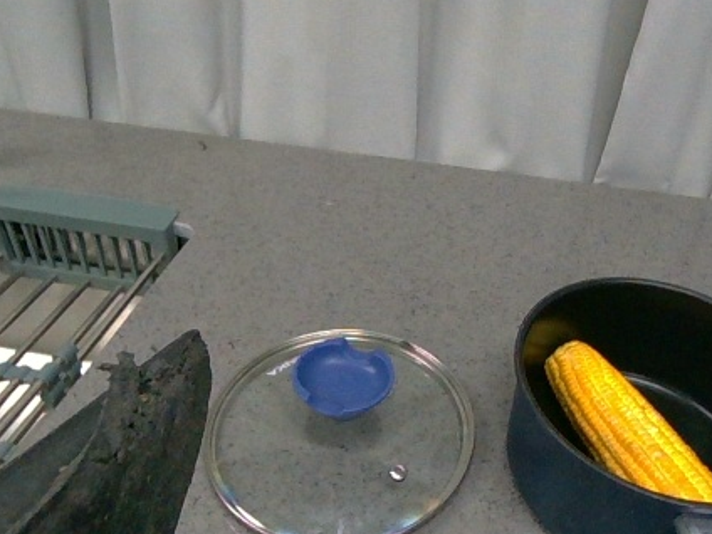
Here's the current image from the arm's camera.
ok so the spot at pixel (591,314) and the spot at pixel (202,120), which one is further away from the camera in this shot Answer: the spot at pixel (202,120)
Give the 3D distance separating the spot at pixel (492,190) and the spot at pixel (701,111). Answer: 221 mm
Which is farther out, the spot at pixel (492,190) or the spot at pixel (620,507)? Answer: the spot at pixel (492,190)
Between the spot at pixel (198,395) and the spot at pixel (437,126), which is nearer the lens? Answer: the spot at pixel (198,395)
